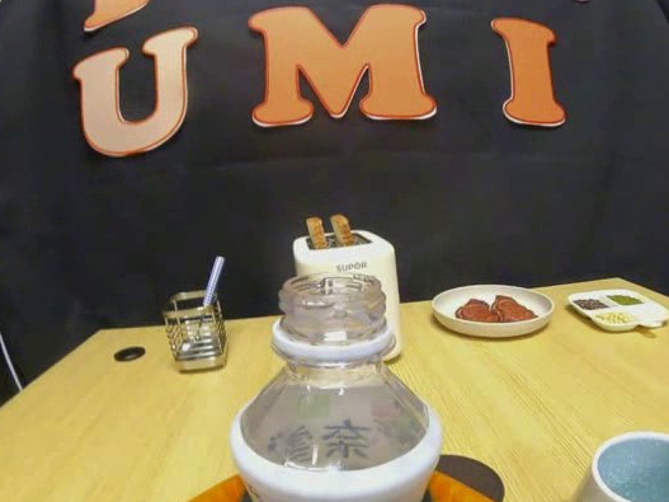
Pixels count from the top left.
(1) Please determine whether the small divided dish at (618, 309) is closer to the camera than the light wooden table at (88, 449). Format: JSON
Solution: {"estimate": false}
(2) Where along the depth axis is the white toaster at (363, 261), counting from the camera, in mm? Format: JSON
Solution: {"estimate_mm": 449}
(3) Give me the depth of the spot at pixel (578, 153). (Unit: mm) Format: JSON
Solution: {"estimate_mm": 778}
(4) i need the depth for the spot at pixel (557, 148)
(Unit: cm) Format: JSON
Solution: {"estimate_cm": 77.2}
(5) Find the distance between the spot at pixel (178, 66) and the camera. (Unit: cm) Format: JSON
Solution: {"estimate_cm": 68.8}
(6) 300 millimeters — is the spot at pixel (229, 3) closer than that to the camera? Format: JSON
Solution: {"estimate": false}
